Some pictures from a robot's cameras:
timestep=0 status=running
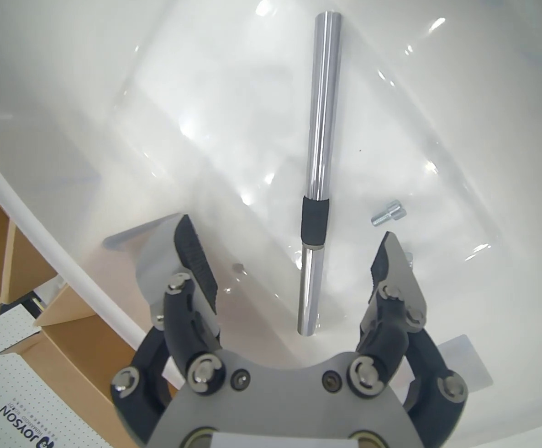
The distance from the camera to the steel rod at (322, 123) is 0.140 meters.
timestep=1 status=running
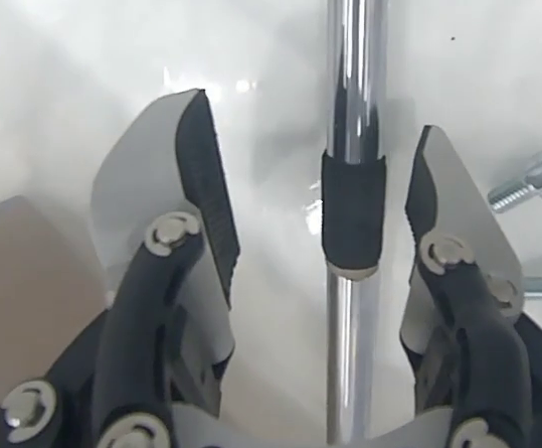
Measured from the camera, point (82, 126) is 0.160 meters away.
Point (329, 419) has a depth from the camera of 0.196 meters.
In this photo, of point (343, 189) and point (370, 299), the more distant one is point (370, 299).
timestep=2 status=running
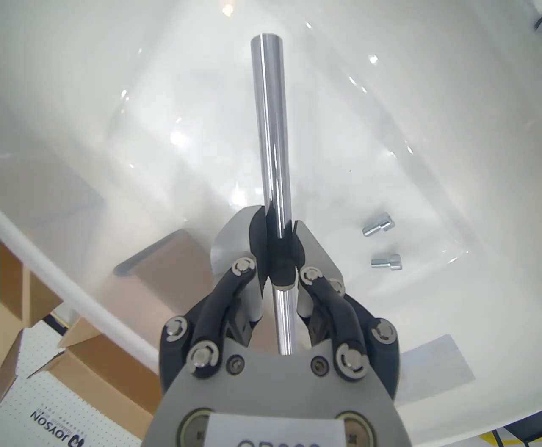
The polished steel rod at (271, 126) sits 0.109 meters from the camera.
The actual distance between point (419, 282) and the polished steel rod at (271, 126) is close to 0.173 meters.
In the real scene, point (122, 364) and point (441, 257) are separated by 0.371 meters, point to point.
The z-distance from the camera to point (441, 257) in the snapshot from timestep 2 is 0.155 meters.
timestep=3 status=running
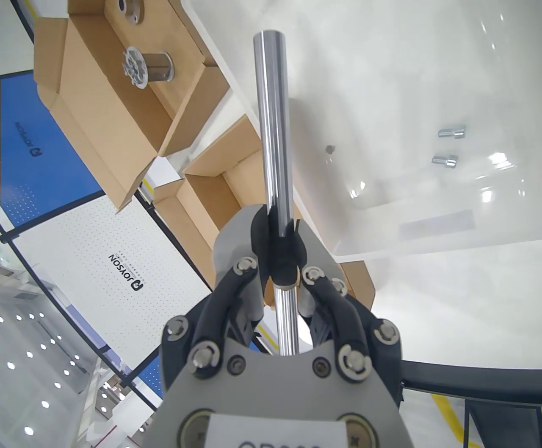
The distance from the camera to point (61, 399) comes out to 2.749 meters.
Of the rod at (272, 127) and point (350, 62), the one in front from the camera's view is the rod at (272, 127).
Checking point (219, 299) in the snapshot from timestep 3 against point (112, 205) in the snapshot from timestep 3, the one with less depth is point (219, 299) in the snapshot from timestep 3.
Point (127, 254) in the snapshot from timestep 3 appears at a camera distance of 1.777 meters.
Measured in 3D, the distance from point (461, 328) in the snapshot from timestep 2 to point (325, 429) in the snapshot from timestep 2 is 0.221 meters.
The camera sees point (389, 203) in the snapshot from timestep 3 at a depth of 0.251 meters.
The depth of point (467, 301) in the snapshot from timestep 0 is 0.155 meters.
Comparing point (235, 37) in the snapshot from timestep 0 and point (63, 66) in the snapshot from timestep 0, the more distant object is point (63, 66) in the snapshot from timestep 0.
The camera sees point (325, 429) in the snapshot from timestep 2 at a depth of 0.046 meters.
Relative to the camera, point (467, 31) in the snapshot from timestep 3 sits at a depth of 0.140 meters.
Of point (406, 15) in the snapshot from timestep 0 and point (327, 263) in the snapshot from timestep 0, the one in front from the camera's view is point (406, 15) in the snapshot from timestep 0.
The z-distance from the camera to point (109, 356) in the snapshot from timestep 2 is 0.242 meters.
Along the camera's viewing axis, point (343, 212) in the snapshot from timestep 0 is 0.159 meters out.
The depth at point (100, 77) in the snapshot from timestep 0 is 0.172 meters.
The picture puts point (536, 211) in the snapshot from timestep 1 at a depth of 0.144 meters.
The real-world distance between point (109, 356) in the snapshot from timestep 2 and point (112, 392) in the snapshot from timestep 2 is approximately 0.200 meters.
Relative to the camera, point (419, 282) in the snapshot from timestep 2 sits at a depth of 0.168 meters.
